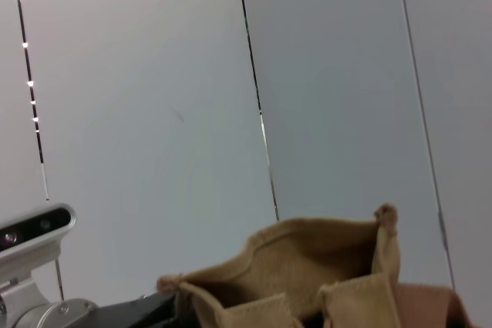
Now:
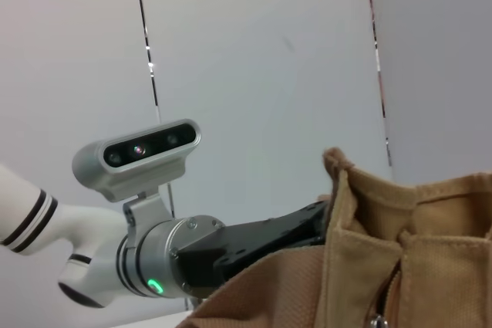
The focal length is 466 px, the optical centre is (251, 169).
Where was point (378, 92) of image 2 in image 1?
[265, 158]
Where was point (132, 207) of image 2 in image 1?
[3, 294]
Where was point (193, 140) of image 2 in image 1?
[67, 223]
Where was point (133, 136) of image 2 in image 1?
[5, 225]
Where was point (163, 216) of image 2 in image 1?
[37, 300]
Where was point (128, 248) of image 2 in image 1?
out of view
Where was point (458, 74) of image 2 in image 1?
[327, 145]
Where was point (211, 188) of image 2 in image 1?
[104, 258]
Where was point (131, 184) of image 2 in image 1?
[1, 272]
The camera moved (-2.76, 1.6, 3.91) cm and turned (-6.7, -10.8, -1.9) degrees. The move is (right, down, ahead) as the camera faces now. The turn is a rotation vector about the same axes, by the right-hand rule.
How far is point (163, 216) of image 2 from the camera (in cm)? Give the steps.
In image 1: (37, 300)
Lens distortion: small
Corrected for the turn = (37, 300) rotated by (6.7, 10.8, 1.9) degrees = (137, 231)
Disparity in x = 137 - 163 = -26 px
Pixels from centre = 137 - 251 = -114 px
Depth = (focal length * move right - pixels from centre * move ahead) / disparity = (466 * (-2.76) - (-114) * 3.91) / (-26) = (-1286.16 - (-445.74)) / (-26) = -840.42 / (-26) = 32.3 cm
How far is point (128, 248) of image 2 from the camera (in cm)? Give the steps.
In image 1: out of view, so can't triangulate
Depth ≈ 32.7 cm
